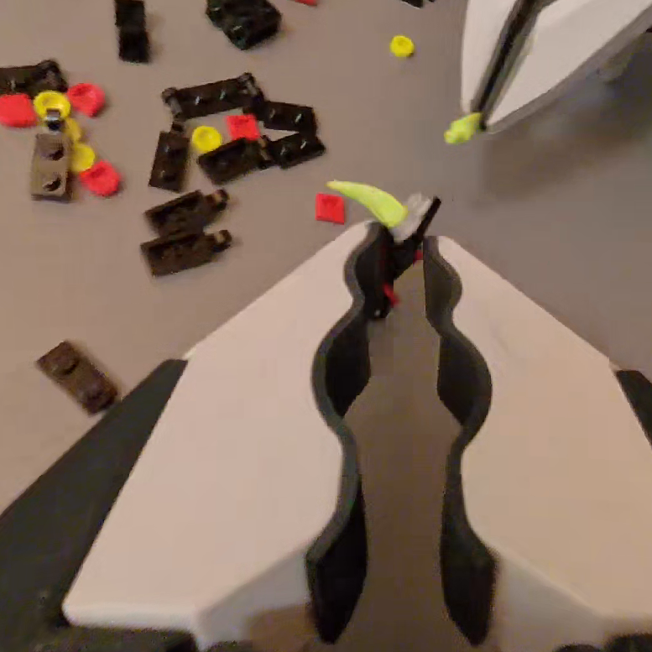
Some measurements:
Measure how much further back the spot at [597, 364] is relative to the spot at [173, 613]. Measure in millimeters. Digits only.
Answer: 24
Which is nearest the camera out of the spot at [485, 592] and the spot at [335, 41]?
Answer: spot at [485, 592]
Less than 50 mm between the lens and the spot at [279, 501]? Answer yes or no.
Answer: no
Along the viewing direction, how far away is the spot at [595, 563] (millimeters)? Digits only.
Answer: 66
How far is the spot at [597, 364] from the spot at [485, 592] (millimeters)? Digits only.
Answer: 37
